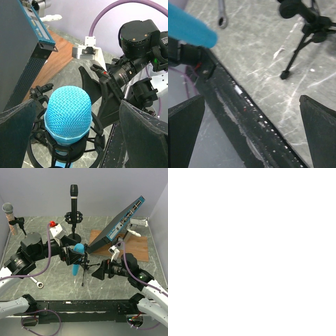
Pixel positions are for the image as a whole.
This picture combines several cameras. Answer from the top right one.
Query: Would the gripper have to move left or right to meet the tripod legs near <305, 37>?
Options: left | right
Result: right
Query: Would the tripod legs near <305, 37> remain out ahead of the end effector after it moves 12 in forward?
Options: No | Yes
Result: No
